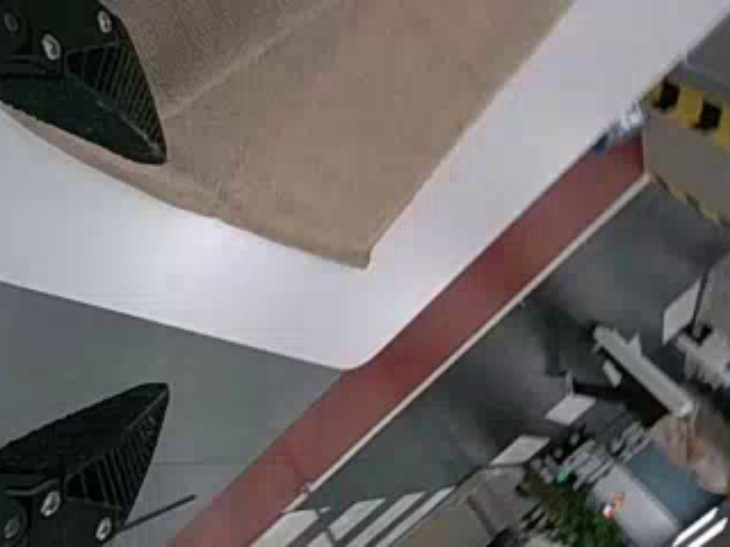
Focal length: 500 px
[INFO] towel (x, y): (299, 137)
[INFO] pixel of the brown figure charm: no brown figure charm in this image
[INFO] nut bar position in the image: not in frame
